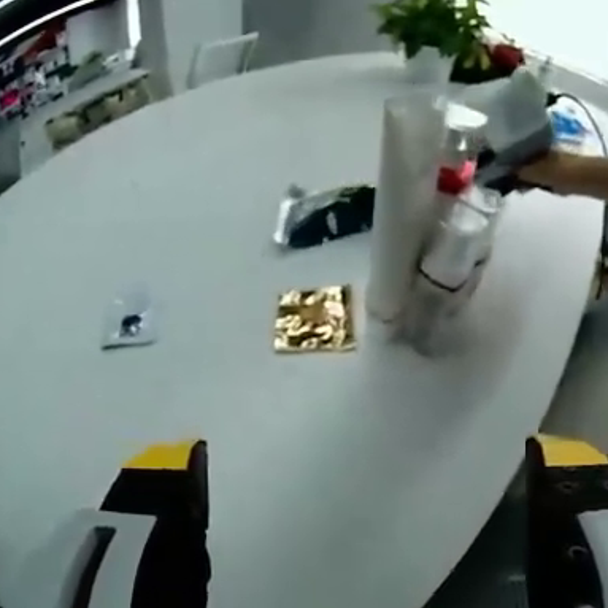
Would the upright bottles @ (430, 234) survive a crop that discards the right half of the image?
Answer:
No
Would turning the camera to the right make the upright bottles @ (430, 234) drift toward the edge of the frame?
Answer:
No
